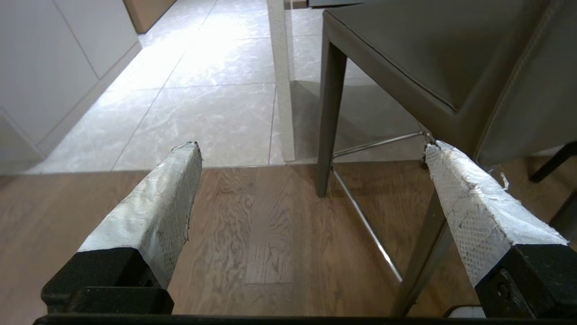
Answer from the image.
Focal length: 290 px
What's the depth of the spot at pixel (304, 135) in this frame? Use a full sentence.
Along the camera's viewing axis, the spot at pixel (304, 135) is 1176 mm out.
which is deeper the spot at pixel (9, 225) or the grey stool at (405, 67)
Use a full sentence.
Comparing the grey stool at (405, 67) and the spot at pixel (9, 225), the more distant object is the spot at pixel (9, 225).
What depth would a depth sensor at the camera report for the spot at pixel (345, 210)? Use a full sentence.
From the viewpoint of this photo, the spot at pixel (345, 210) is 918 mm away.
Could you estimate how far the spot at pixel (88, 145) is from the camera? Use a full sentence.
The z-distance from the camera to the spot at pixel (88, 145) is 1204 mm.
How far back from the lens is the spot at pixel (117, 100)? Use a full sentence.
Looking through the camera, the spot at pixel (117, 100) is about 1441 mm away.
